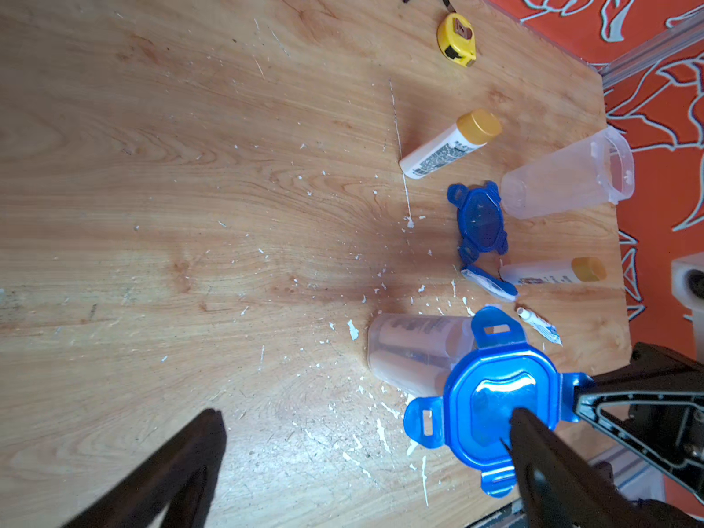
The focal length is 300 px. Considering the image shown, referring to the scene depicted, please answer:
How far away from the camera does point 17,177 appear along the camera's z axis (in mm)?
217

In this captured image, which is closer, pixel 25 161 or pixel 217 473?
pixel 217 473

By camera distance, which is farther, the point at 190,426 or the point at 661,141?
the point at 661,141

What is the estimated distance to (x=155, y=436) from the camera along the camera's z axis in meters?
0.238

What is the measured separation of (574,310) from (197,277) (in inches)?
22.63

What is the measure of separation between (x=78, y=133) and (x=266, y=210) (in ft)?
0.475

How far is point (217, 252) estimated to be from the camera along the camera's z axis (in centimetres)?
26.7

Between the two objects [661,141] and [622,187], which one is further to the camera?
[661,141]

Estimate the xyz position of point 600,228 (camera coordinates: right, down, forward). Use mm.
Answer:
(500, -68, 567)

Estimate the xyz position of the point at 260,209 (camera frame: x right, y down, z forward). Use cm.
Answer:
(-8.6, -4.9, 28.6)

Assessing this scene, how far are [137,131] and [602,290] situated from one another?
73.6 centimetres

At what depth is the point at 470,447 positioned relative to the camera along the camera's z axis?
0.175 meters

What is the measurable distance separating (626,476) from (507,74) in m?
0.703

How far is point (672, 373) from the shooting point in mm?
195

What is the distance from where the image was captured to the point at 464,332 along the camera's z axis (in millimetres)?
209

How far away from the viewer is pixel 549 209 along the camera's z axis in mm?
394

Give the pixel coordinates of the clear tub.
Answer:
(415,355)

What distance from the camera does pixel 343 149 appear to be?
0.329m
